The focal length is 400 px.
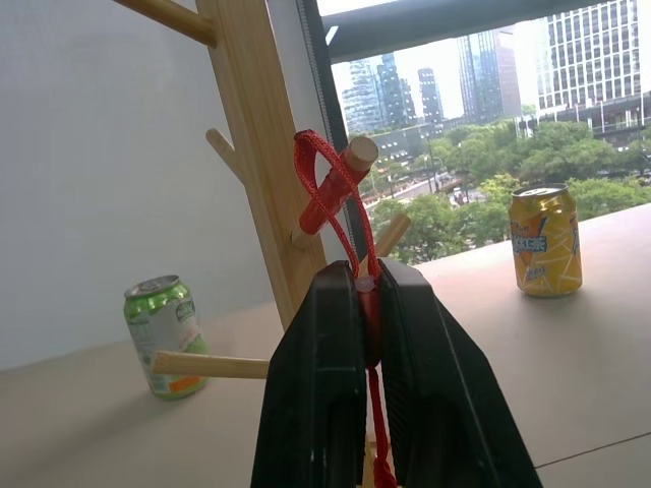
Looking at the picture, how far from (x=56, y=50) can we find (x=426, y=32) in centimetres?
71.4

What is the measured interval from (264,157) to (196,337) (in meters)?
0.259

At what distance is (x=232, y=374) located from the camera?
0.519ft

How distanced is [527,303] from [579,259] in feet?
0.216

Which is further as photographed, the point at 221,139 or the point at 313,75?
the point at 313,75

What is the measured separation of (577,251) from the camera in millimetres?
392

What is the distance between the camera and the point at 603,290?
0.398m

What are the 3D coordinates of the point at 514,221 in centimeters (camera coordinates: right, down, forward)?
(19.5, -2.5, 41.2)

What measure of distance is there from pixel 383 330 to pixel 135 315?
33.8 cm

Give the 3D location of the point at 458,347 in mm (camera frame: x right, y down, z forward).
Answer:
(22, 17, 67)

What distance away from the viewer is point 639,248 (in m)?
0.475

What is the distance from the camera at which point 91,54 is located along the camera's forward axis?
56.8 cm

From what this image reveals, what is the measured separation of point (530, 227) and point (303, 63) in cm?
48.6

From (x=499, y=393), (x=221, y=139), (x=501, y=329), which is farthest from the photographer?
(x=501, y=329)

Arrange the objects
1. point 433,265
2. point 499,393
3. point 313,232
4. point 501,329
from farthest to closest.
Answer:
point 433,265 > point 501,329 > point 313,232 > point 499,393

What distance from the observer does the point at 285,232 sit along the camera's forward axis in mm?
159

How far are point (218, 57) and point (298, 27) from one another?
1.996 ft

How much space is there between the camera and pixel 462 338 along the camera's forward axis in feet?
0.226

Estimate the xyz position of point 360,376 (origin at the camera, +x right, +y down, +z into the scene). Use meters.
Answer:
(0.006, 0.020, 0.062)

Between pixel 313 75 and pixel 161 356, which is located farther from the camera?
pixel 313 75

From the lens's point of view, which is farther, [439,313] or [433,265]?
[433,265]

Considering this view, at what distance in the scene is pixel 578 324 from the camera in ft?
1.137

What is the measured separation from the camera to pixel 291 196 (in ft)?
0.515
